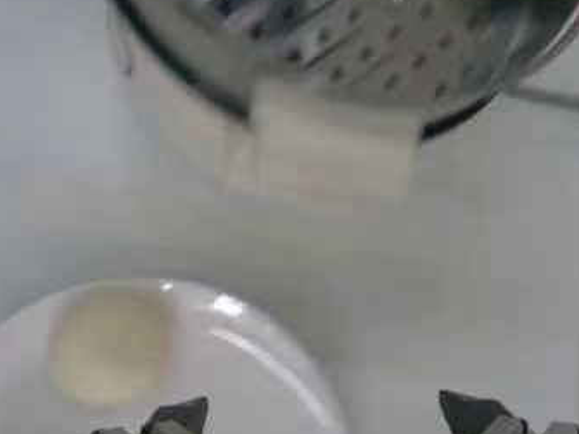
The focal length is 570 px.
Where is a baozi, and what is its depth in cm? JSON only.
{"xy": [106, 344], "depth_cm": 40.9}
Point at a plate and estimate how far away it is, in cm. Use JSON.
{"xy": [248, 362], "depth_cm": 43.3}
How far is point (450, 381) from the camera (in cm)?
48.7
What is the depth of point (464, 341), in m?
0.494
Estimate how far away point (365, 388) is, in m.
0.468
